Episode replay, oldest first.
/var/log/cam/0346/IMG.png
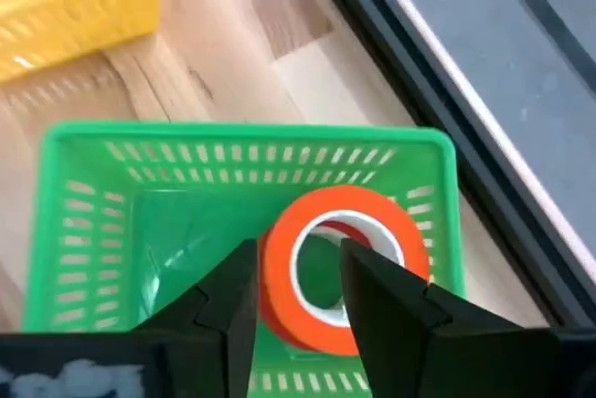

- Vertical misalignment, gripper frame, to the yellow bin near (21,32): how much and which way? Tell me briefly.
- I'd say 68 mm up.
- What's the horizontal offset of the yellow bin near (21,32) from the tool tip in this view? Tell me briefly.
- It's 120 mm to the left.
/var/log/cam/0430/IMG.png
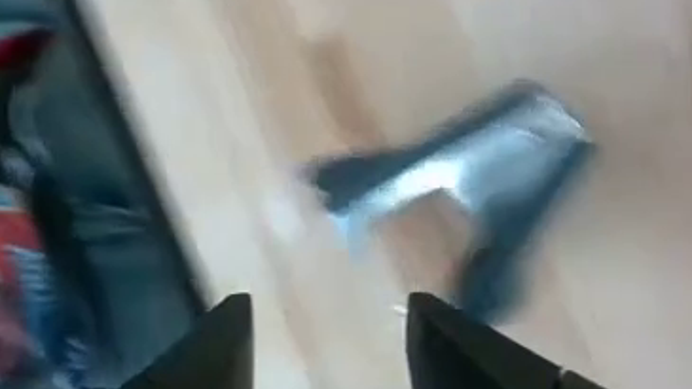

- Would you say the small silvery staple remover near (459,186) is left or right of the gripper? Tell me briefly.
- For the small silvery staple remover near (459,186), it's right.
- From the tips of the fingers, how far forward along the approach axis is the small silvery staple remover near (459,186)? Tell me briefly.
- 29 mm or so.
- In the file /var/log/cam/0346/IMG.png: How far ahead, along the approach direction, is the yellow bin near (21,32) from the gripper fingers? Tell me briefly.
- That'd be 73 mm.
